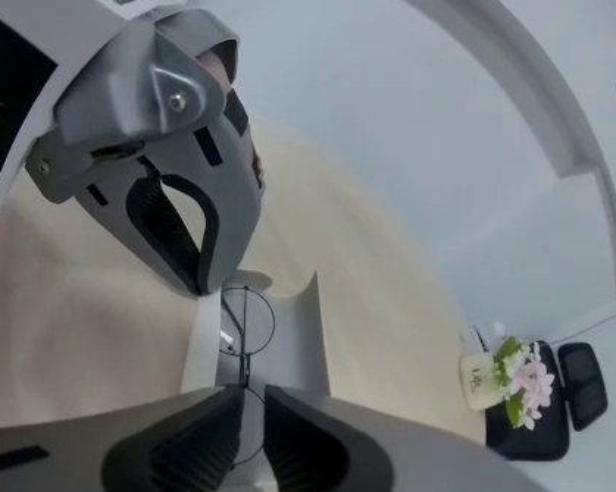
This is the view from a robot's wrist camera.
[request] How far is the surface at column 283, row 284 from the surface at column 146, row 354?
A: 9.1 cm B: 3.7 cm C: 14.3 cm D: 5.8 cm
[reply] C
[request] How far is the surface at column 235, row 154 from the surface at column 431, row 315?
A: 48.8 cm B: 78.0 cm
[reply] A
[request] How far is the surface at column 244, row 297 from the surface at column 96, row 379?
A: 13.1 cm B: 8.5 cm
[reply] A
[request] How far back from the lens is the surface at column 272, row 178?
A: 61.7 cm B: 33.3 cm
[reply] B
[request] Camera-to-surface at column 431, row 315 range?
A: 10.0 cm B: 20.9 cm C: 43.9 cm
[reply] C
